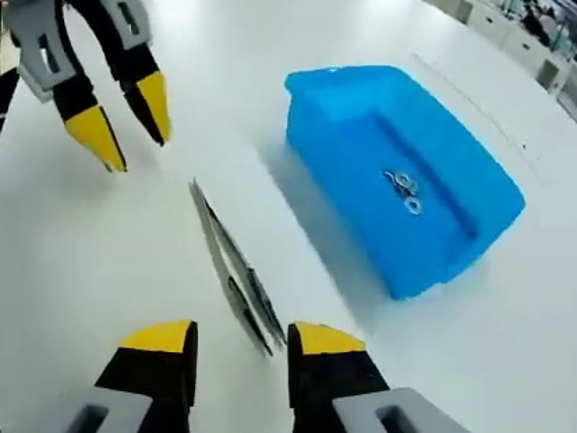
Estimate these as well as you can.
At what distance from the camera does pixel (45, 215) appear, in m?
0.155 meters
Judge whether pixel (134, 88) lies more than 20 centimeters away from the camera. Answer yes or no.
No
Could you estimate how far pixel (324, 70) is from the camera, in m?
0.201 meters
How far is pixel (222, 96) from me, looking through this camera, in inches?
9.8 inches
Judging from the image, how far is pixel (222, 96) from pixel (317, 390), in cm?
24.8 centimeters
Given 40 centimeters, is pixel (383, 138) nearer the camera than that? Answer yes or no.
Yes
